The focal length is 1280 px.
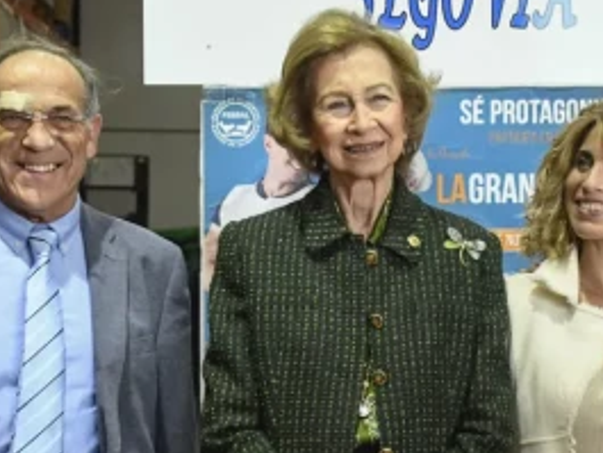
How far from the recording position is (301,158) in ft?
6.53

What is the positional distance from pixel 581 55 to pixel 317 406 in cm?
133

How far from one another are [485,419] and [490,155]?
112 cm

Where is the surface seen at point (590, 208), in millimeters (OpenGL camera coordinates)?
(471, 30, -2054)

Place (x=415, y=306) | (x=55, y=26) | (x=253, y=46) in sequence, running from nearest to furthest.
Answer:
(x=415, y=306)
(x=253, y=46)
(x=55, y=26)

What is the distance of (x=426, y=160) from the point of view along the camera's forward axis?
286 centimetres

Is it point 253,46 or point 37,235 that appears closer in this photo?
point 37,235

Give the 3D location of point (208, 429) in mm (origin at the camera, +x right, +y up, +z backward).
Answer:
(-132, -288, -1818)

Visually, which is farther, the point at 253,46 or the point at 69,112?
the point at 253,46

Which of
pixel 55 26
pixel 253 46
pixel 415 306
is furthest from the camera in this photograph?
pixel 55 26

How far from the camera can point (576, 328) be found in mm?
2039

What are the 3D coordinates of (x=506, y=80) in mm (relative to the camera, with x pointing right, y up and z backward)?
(454, 323, -2816)

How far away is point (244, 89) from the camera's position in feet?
9.35

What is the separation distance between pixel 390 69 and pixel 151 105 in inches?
346

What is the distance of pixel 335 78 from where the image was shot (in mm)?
1924

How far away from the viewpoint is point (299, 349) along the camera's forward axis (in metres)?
1.80

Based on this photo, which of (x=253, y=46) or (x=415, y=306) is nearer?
(x=415, y=306)

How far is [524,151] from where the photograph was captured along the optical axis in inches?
111

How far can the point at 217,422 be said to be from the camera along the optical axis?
1.81m

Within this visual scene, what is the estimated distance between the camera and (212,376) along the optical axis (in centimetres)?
184

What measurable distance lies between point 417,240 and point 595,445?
1.50 ft

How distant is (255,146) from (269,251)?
101 centimetres

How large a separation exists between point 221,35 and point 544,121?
2.43ft
